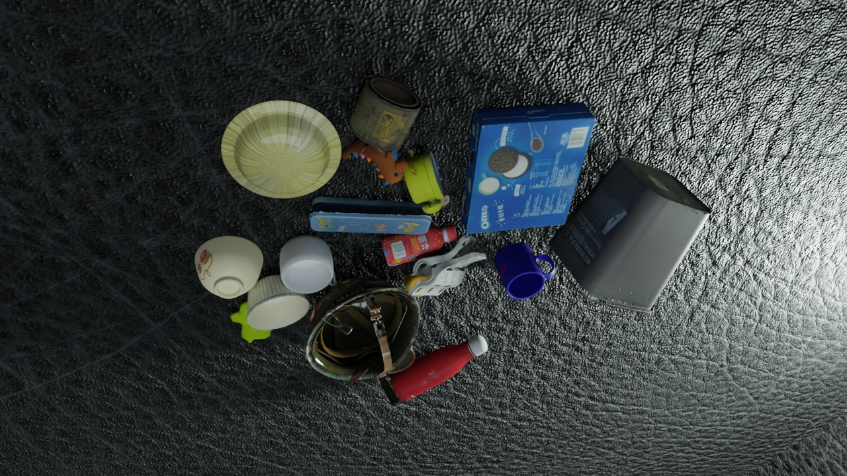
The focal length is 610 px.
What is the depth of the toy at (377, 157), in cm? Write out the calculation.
Edge pixels: (347, 147), (403, 177)
True size parallel to the image plane ≈ 10.2 cm
Size in the image = √((403 − 347)² + (177 − 147)²) = 64 px
Depth = focal length × true size / size in the image = 610 × 10.2 / 64 = 97.2 cm
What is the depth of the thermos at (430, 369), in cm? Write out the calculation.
Edge pixels: (387, 395), (486, 340)
True size parallel to the image plane ≈ 26.0 cm
Size in the image = √((486 − 387)² + (395 − 340)²) = 113 px
Depth = focal length × true size / size in the image = 610 × 26.0 / 113 = 140.4 cm
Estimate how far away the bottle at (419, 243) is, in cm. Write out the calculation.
Edge pixels: (383, 253), (457, 234)
True size parallel to the image plane ≈ 14.1 cm
Size in the image = √((457 − 383)² + (253 − 234)²) = 76 px
Depth = focal length × true size / size in the image = 610 × 14.1 / 76 = 113.2 cm
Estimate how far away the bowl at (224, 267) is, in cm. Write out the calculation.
Edge pixels: (194, 262), (263, 262)
True size parallel to the image plane ≈ 12.1 cm
Size in the image = 263 − 194 = 69 px
Depth = focal length × true size / size in the image = 610 × 12.1 / 69 = 107.0 cm
